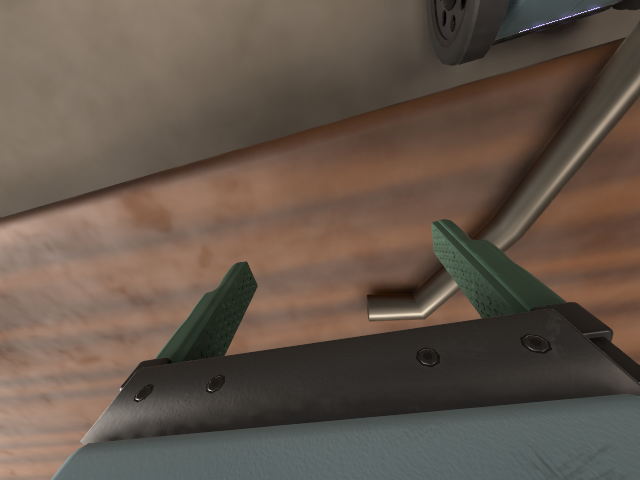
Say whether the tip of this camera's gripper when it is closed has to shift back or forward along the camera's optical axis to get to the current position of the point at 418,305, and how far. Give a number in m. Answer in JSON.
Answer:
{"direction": "forward", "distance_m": 0.061}

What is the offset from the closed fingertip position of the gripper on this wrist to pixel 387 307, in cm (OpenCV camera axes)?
(4.8, 4.8, 6.3)

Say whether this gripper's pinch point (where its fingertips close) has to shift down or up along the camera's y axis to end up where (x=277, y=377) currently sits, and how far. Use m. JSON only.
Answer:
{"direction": "down", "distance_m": 0.022}

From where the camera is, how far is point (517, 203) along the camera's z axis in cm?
17.4

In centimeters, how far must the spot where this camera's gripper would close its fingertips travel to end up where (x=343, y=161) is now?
7.6

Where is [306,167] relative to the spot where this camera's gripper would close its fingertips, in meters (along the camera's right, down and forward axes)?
(-0.021, -0.065, 0.037)

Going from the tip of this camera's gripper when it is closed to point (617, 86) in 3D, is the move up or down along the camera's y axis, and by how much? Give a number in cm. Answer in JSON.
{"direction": "up", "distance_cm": 9.6}

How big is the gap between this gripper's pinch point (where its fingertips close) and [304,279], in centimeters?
8.8

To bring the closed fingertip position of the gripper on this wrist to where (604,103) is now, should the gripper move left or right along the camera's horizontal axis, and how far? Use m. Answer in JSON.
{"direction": "right", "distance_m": 0.153}

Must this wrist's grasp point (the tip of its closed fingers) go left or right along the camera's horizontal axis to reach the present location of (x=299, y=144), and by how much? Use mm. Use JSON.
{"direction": "left", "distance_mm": 25}

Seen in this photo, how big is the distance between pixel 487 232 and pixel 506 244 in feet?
0.048

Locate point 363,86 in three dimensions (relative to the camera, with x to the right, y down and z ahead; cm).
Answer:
(15.4, -54.4, 88.9)

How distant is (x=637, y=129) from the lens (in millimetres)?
166

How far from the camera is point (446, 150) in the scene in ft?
0.584

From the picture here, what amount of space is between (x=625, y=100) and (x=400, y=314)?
0.190 metres

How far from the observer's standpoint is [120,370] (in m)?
0.304

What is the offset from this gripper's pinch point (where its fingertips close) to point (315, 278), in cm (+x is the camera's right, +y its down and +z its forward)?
(-1.5, 2.5, 7.9)

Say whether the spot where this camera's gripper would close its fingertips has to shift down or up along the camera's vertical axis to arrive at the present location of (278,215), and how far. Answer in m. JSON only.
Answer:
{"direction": "up", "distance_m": 0.030}

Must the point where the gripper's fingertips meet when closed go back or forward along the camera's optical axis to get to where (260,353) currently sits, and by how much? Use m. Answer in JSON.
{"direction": "back", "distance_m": 0.085}
